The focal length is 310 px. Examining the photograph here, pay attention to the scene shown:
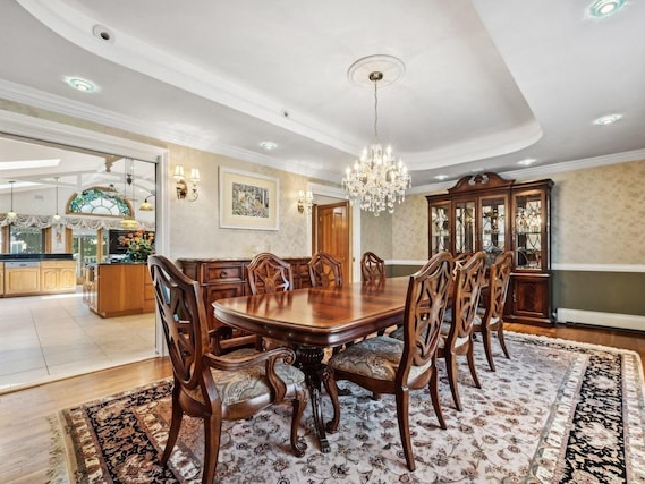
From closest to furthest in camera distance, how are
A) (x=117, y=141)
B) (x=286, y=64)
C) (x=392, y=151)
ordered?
(x=286, y=64), (x=117, y=141), (x=392, y=151)

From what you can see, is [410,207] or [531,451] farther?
[410,207]

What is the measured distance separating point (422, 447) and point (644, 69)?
2.84 meters

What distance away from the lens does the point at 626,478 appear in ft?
4.46

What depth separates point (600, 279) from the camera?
4099 millimetres

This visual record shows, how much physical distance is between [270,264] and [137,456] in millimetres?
1490

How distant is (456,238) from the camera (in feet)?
16.5

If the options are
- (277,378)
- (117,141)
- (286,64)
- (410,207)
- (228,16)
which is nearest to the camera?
(277,378)

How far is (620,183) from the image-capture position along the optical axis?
3951 millimetres

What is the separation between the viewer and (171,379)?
8.65 ft

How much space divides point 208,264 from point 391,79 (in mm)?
2397

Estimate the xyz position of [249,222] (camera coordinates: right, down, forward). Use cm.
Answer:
(-92, -25, 403)

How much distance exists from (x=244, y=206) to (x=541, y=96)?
10.5ft

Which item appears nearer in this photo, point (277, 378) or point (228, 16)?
point (277, 378)

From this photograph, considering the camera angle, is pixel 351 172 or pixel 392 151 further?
pixel 392 151

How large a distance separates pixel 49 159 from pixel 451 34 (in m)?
7.54

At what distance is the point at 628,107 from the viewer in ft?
8.62

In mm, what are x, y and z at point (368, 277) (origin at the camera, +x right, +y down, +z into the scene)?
(549, 411, 3646)

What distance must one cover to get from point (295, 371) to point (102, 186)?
32.8 ft

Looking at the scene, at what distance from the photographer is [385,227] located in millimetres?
6197

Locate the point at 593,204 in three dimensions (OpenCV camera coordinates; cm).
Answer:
(367, -51, 414)

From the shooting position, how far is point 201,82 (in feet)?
8.30

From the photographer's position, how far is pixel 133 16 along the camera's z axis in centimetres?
194
